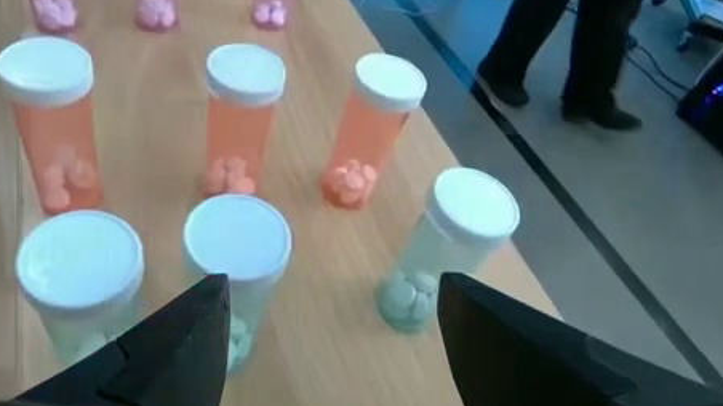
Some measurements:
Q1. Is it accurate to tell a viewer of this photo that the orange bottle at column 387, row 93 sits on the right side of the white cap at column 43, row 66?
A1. Yes.

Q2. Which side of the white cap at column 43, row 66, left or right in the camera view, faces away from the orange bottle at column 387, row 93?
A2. Left.

